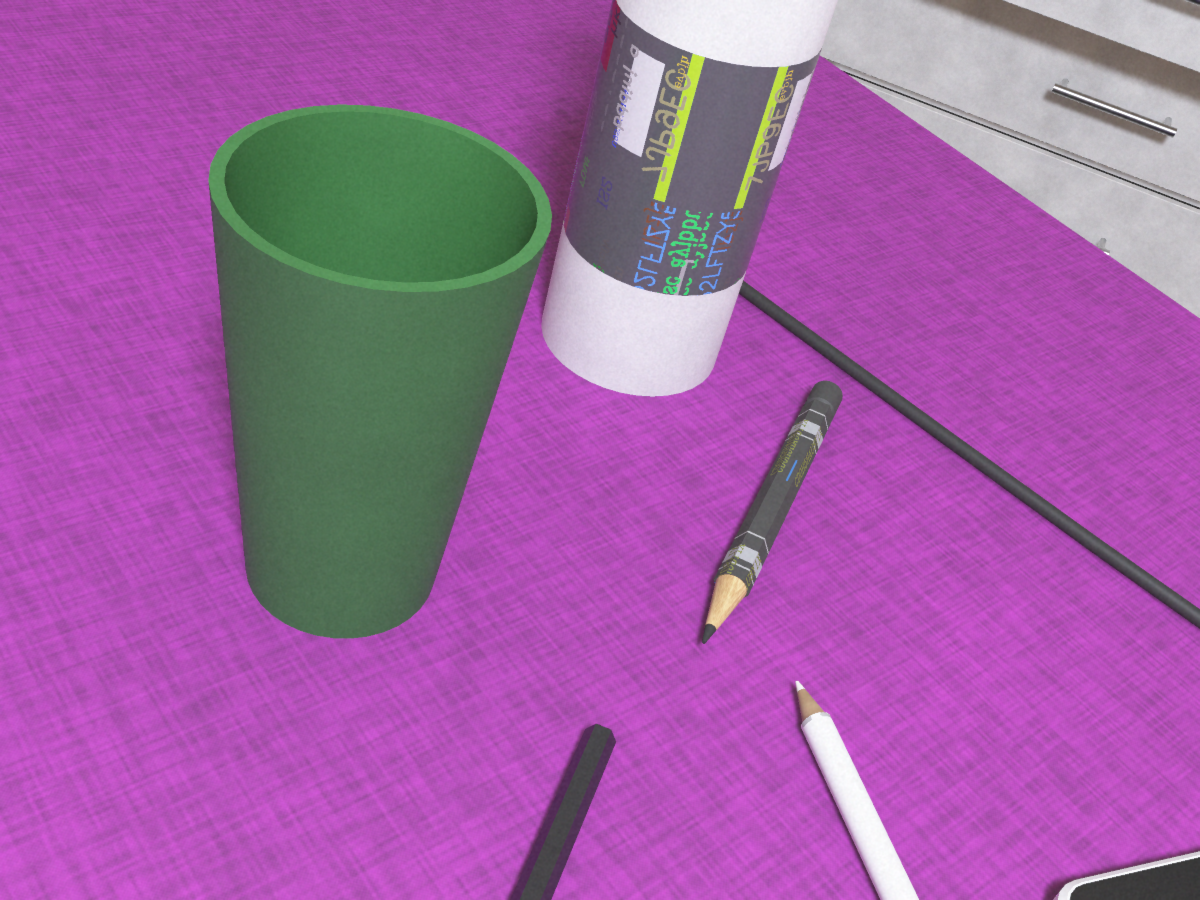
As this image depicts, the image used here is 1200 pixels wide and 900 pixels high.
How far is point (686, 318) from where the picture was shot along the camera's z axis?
1.327 ft

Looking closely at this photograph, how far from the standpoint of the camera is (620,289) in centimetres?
39.8

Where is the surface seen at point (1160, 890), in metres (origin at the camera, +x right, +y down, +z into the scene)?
(0.132, 0.104, 0.311)

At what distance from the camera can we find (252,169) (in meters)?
0.28

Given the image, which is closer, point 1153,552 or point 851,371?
point 1153,552

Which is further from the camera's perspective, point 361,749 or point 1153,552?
point 1153,552

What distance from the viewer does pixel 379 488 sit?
28.7 centimetres

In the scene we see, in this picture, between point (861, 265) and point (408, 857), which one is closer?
point (408, 857)

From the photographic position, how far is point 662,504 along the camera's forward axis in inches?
15.23

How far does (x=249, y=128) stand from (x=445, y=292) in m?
0.06

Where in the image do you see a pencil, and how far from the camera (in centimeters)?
[772, 504], 38.2 centimeters

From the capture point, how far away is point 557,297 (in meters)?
0.42

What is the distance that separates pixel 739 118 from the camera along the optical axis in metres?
0.36

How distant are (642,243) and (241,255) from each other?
15.8 cm

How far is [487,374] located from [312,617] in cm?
8.4

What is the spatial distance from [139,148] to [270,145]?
0.21 m

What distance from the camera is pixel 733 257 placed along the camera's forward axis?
0.40 m

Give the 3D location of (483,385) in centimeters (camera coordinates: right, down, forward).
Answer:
(-2.5, -1.4, 28.1)
